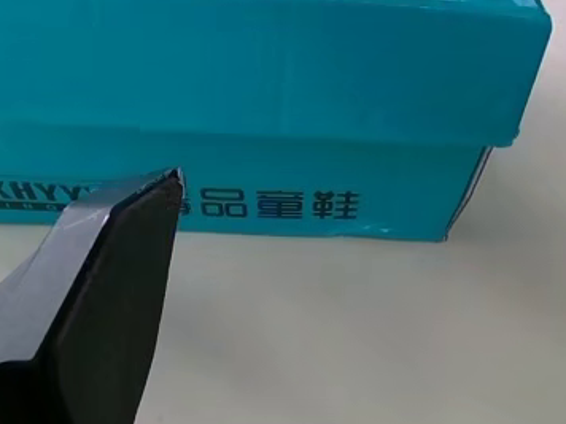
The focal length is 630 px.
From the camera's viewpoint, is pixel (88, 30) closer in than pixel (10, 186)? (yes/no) yes
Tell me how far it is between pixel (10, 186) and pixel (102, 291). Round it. 15 cm
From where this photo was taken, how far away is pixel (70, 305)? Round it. 7 cm
